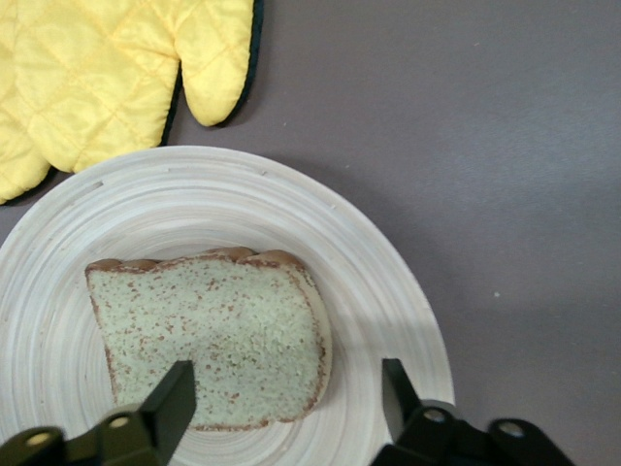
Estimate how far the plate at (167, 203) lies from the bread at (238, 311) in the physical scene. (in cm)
7.8 cm.

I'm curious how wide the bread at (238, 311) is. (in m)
0.135 m.

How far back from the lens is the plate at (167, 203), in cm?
22.5 cm.

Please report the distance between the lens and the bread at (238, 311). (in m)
0.213 m.

